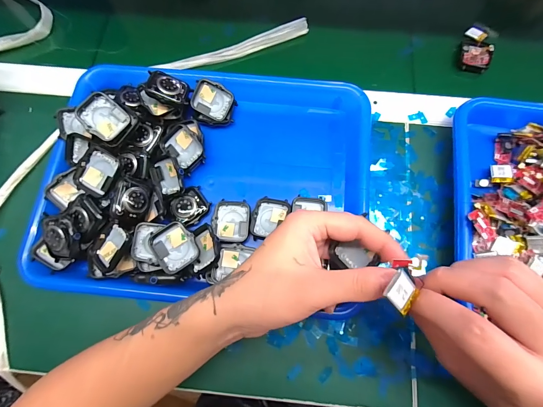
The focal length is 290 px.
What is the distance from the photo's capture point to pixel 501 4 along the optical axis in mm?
1021

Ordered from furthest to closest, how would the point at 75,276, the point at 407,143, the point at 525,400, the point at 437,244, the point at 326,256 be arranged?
the point at 407,143 → the point at 437,244 → the point at 75,276 → the point at 326,256 → the point at 525,400

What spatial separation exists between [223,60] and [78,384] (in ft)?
1.197

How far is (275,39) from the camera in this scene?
36.8 cm

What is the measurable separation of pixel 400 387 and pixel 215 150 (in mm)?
304

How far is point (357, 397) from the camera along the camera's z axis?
0.881 feet

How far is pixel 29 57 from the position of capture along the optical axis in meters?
0.395

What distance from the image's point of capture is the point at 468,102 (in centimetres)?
31.1

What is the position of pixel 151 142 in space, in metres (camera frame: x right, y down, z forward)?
(-0.129, -0.065, 0.309)

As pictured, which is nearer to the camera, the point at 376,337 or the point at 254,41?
the point at 376,337

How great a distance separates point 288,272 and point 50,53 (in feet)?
1.530

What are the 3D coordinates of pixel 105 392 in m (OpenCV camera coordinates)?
(-0.122, 0.139, 0.211)

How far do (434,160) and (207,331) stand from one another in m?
0.300

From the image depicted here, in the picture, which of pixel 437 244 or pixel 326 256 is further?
pixel 437 244

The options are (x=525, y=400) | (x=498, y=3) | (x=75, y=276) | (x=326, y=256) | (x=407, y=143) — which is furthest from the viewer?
(x=498, y=3)

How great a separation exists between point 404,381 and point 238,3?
1601mm

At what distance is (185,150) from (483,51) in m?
0.387

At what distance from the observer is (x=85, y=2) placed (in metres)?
1.739

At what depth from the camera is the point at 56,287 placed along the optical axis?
26.5 cm

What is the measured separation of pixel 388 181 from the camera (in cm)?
32.1

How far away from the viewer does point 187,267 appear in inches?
10.66

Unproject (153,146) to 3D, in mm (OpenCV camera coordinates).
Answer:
(-128, -61, 309)

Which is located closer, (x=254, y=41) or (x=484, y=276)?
(x=484, y=276)
